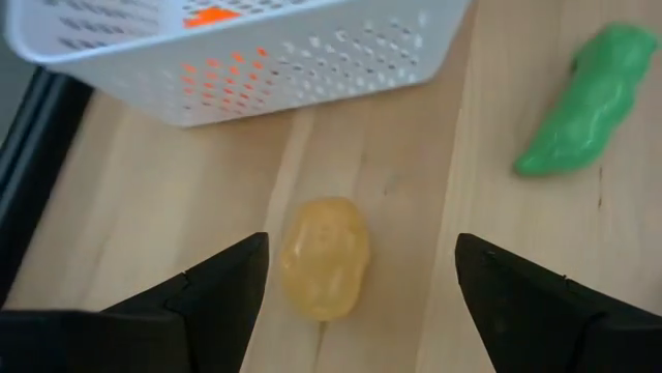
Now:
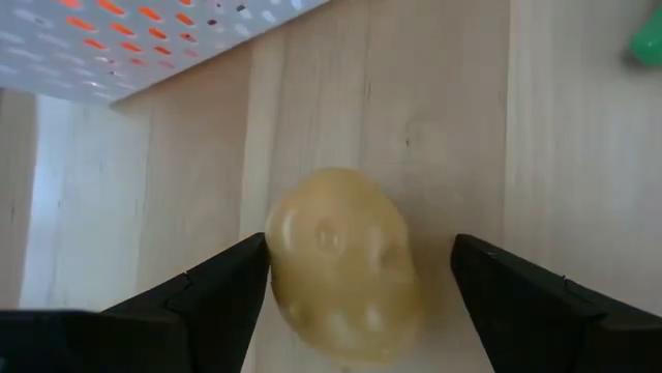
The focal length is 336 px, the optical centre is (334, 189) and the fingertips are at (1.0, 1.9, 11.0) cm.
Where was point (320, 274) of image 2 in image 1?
[314, 257]
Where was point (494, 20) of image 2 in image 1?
[446, 131]
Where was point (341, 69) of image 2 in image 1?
[350, 140]
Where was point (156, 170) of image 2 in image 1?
[209, 180]
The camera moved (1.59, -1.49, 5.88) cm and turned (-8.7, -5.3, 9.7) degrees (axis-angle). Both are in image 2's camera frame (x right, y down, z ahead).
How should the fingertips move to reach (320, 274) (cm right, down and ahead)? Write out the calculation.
Match in image 1: (314, 257)
Lens distortion: small
Without the rotation = (314, 257) rotated by (8.7, 5.3, -9.7) degrees = (352, 205)
Shift in y = 205 - 274 = -69 px
Pixels from centre = 205 - 189 = 16 px
Depth = (focal length * move down - pixels from centre * move ahead) / shift = (336 * (-1.49) - 16 * 5.88) / (-69) = (-500.64 - 94.08) / (-69) = -594.72 / (-69) = 8.6 cm
Right of the camera = (x - centre x) * depth / focal length = (320 - 334) * 8.6 / 336 = -0.4 cm
Down from the camera = (y - centre y) * depth / focal length = (274 - 189) * 8.6 / 336 = 2.2 cm
From the fingertips = (right, down, depth) - fingertips = (-0.4, 2.2, 8.6) - (1.0, 1.9, 11.0) = (-1.4, 0.3, -2.4) cm
Between the fingers? yes
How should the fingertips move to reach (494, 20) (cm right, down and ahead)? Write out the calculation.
Match in image 1: (446, 131)
Lens distortion: small
Without the rotation = (446, 131) rotated by (8.7, 5.3, -9.7) degrees = (471, 51)
Shift in y = 51 - 20 = 31 px
Pixels from centre = 51 - 189 = -138 px
Depth = (focal length * move down - pixels from centre * move ahead) / shift = (336 * (-1.49) - (-138) * 5.88) / 31 = (-500.64 - (-811.44)) / 31 = 310.8 / 31 = 10.0 cm
Right of the camera = (x - centre x) * depth / focal length = (494 - 334) * 10.0 / 336 = 4.8 cm
Down from the camera = (y - centre y) * depth / focal length = (20 - 189) * 10.0 / 336 = -5.0 cm
From the fingertips = (right, down, depth) - fingertips = (4.8, -5.0, 10.0) - (1.0, 1.9, 11.0) = (3.8, -6.9, -1.0) cm
Between the fingers? no
